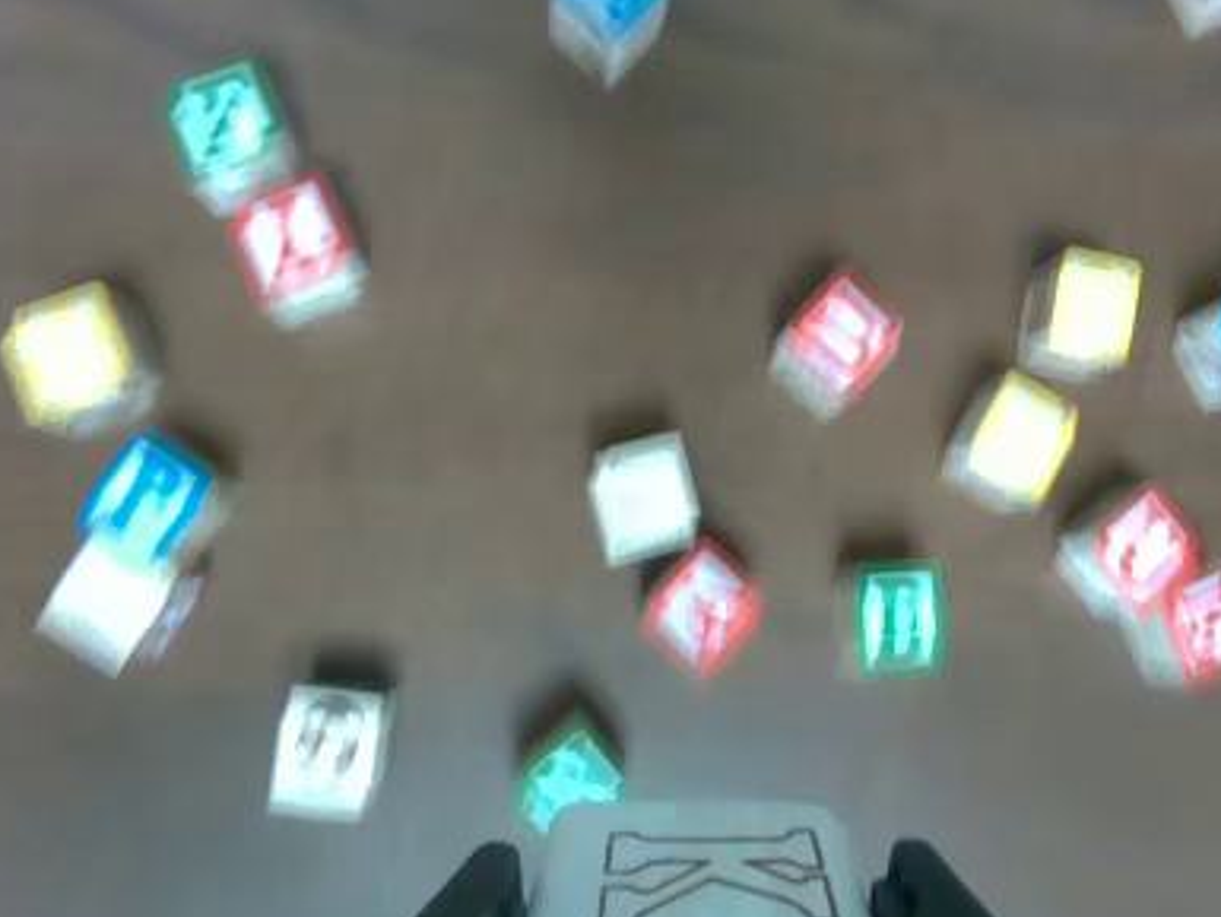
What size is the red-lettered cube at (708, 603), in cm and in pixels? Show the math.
Physical size ≈ 3.7 cm
Endpoints: (669, 650), (741, 566)
Size in the image = √((741 − 669)² + (650 − 566)²) = 111 px
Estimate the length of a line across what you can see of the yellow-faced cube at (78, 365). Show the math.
Physical size ≈ 4.4 cm
Endpoints: (52, 295), (101, 426)
Size in the image = √((101 − 52)² + (426 − 295)²) = 140 px
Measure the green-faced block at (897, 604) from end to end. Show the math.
Physical size ≈ 3.8 cm
Endpoints: (897, 563), (897, 674)
Size in the image = 674 − 563 = 111 px
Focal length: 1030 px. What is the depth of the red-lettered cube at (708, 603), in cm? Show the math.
Distance from the camera = focal length × physical size / size in the image = 1030 × 3.7 / 111 = 34.3 cm
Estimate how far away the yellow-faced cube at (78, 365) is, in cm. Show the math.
Distance from the camera = focal length × physical size / size in the image = 1030 × 4.4 / 140 = 32.4 cm
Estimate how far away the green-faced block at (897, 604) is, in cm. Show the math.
Distance from the camera = focal length × physical size / size in the image = 1030 × 3.8 / 111 = 35.3 cm
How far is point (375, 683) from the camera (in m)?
0.36
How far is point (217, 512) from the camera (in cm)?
34.5
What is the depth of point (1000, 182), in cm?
39.3
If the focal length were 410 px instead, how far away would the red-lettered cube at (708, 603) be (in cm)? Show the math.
Distance from the camera = focal length × physical size / size in the image = 410 × 3.7 / 111 = 13.7 cm
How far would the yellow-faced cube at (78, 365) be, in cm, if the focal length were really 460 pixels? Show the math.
Distance from the camera = focal length × physical size / size in the image = 460 × 4.4 / 140 = 14.5 cm
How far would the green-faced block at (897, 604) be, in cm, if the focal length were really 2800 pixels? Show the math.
Distance from the camera = focal length × physical size / size in the image = 2800 × 3.8 / 111 = 95.9 cm
